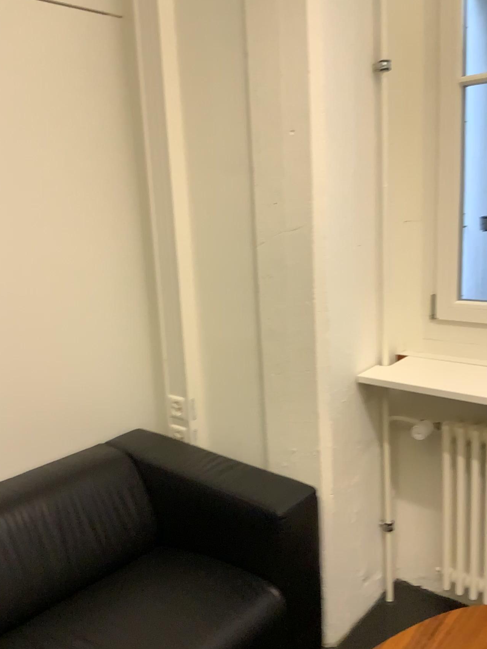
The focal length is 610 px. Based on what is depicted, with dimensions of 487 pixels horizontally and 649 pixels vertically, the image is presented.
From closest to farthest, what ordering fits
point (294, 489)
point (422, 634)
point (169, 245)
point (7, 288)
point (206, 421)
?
point (422, 634) < point (294, 489) < point (7, 288) < point (169, 245) < point (206, 421)

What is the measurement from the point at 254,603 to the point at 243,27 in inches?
66.2

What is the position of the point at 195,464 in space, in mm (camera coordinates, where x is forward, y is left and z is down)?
(1979, 158, 457)

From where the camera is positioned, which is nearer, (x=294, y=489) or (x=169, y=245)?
(x=294, y=489)

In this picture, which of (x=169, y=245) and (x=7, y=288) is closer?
(x=7, y=288)

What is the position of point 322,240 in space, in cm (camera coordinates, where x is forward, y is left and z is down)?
(179, -23, -25)

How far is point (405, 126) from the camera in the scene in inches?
78.8

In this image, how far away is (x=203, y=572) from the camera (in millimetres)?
1876

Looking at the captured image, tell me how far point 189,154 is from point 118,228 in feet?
1.25

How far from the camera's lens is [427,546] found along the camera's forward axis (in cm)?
229

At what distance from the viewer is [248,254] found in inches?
79.3

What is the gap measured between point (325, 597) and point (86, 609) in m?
0.75

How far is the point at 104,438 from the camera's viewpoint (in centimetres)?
224

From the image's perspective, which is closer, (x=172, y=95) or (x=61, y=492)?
(x=61, y=492)

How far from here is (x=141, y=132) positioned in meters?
2.16

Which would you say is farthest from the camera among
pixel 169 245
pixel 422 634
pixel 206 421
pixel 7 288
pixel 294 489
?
pixel 206 421

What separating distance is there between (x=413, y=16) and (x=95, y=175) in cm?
118

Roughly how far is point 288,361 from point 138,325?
0.66 m

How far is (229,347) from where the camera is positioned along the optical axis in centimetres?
215

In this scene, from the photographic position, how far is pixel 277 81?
5.83 ft

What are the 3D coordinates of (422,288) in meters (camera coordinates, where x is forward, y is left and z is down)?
(2.19, -0.64, -0.13)

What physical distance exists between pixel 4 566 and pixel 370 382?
1.22 m

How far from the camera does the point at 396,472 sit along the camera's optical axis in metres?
2.20
